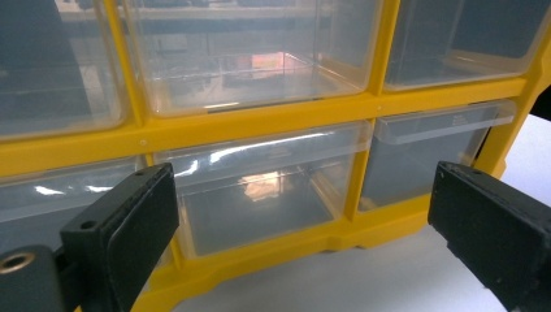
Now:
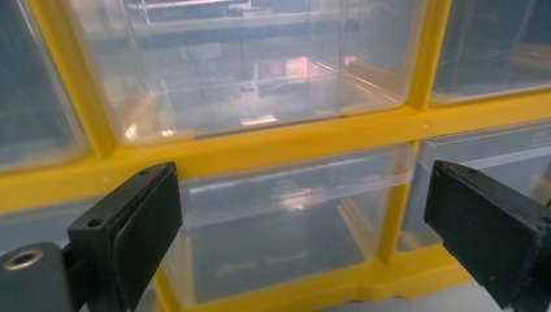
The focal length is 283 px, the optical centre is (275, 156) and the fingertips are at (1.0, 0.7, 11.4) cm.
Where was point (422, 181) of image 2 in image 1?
[378, 149]
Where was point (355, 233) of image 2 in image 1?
[326, 195]
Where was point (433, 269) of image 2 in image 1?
[385, 223]
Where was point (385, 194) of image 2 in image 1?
[350, 159]
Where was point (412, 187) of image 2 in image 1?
[370, 154]
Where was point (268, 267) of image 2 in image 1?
[254, 224]
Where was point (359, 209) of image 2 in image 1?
[328, 180]
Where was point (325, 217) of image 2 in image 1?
[300, 187]
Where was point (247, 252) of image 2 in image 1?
[238, 212]
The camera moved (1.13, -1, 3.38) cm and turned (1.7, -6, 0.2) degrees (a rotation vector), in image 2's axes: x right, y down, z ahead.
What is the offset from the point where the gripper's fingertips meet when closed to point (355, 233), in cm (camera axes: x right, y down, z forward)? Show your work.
Match in image 1: (326, 195)
Lens distortion: small
Corrected for the turn = (326, 195) rotated by (-1.7, 6, -0.2) degrees = (358, 204)
Parallax in y = 204 - 233 = -29 px
Pixels from centre = 204 - 156 = 48 px
Depth = (focal length × move down - pixels from centre × move ahead) / parallax = (283 × (-1) - 48 × 3.38) / (-29) = (-283 - 162.24) / (-29) = -445.24 / (-29) = 15.4 cm
Right of the camera = (x - centre x) × depth / focal length = (355 - 275) × 15.4 / 283 = 4.4 cm
Down from the camera = (y - centre y) × depth / focal length = (233 - 156) × 15.4 / 283 = 4.2 cm
Offset = (right, down, depth) - fingertips = (4.4, 4.2, 15.4) - (1.0, 0.7, 11.4) = (3.4, 3.5, 4.0) cm
Would the fingertips close on that exact spot? no
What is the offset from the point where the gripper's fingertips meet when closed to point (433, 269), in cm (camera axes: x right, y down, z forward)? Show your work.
Match in image 1: (385, 223)
Lens distortion: small
Corrected for the turn = (385, 223) rotated by (-1.7, 6, -0.2) degrees = (422, 235)
Parallax in y = 235 - 269 = -34 px
Pixels from centre = 235 - 156 = 79 px
Depth = (focal length × move down - pixels from centre × move ahead) / parallax = (283 × (-1) - 79 × 3.38) / (-34) = (-283 - 267.02) / (-34) = -550.02 / (-34) = 16.2 cm
Right of the camera = (x - centre x) × depth / focal length = (433 - 275) × 16.2 / 283 = 9.0 cm
Down from the camera = (y - centre y) × depth / focal length = (269 - 156) × 16.2 / 283 = 6.5 cm
Offset = (right, down, depth) - fingertips = (9.0, 6.5, 16.2) - (1.0, 0.7, 11.4) = (8.0, 5.8, 4.8) cm
Would the fingertips close on that exact spot? no
